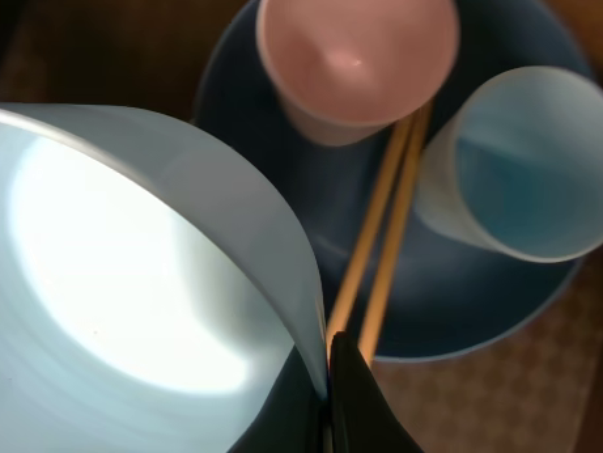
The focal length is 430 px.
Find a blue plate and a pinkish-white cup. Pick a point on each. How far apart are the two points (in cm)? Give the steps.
Blue plate: at (470, 293), depth ≈ 22.5 cm
Pinkish-white cup: at (322, 58), depth ≈ 24.2 cm
Difference in the image plane ≈ 15.3 cm
Depth difference = 24.2 - 22.5 = 1.7 cm
Straight-line distance = sqrt(difference in the image plane^2 + depth difference^2) = sqrt(15.3^2 + 1.7^2) = 15.4 cm
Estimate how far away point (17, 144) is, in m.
0.111
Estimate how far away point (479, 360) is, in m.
0.246
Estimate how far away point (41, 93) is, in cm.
23.8
